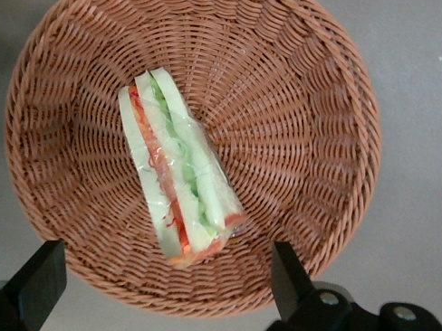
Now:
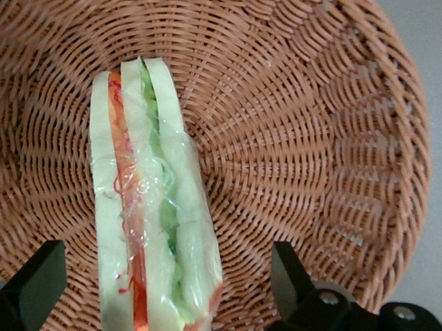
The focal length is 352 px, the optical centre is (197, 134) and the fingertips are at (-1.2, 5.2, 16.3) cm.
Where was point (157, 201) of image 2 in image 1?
[179, 166]
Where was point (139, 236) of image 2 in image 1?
[172, 190]
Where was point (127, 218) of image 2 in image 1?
[162, 181]
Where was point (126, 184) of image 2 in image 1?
[156, 160]
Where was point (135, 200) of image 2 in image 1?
[164, 169]
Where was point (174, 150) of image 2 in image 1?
[184, 130]
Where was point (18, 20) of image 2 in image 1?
[56, 65]
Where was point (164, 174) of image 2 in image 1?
[180, 148]
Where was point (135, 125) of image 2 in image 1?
[154, 119]
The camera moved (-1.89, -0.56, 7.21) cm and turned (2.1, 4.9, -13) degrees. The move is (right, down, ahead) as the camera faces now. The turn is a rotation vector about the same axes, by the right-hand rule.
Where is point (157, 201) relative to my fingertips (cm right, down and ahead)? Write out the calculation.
Same point in image 1: (179, 166)
Lens distortion: small
Without the rotation = (179, 166) rotated by (-2.1, -4.9, 13) degrees = (140, 171)
Shift in y = 171 - 201 = -30 px
Pixels from centre = 171 - 134 = 37 px
Depth = (focal length · move down - pixels from centre · move ahead) / shift = (352 · (-0.56) - 37 · 7.21) / (-30) = (-197.12 - 266.77) / (-30) = -463.89 / (-30) = 15.5 cm
Right of the camera = (x - centre x) · depth / focal length = (157 - 197) · 15.5 / 352 = -1.8 cm
Down from the camera = (y - centre y) · depth / focal length = (201 - 134) · 15.5 / 352 = 3.0 cm
From the fingertips = (right, down, depth) - fingertips = (-1.8, 3.0, 15.5) - (-1.2, 5.2, 16.3) = (-0.6, -2.2, -0.8) cm
Would closing now pinch that exact spot? no
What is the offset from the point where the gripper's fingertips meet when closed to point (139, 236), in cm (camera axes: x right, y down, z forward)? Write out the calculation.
Same point in image 1: (172, 190)
Lens distortion: small
Without the rotation = (172, 190) rotated by (-2.1, -4.9, 13) degrees = (128, 193)
Shift in y = 193 - 236 = -43 px
Pixels from centre = 193 - 134 = 59 px
Depth = (focal length · move down - pixels from centre · move ahead) / shift = (352 · (-0.56) - 59 · 7.21) / (-43) = (-197.12 - 425.39) / (-43) = -622.51 / (-43) = 14.5 cm
Right of the camera = (x - centre x) · depth / focal length = (139 - 197) · 14.5 / 352 = -2.4 cm
Down from the camera = (y - centre y) · depth / focal length = (236 - 134) · 14.5 / 352 = 4.2 cm
From the fingertips = (right, down, depth) - fingertips = (-2.4, 4.2, 14.5) - (-1.2, 5.2, 16.3) = (-1.2, -1.0, -1.8) cm
Would closing now pinch that exact spot? maybe
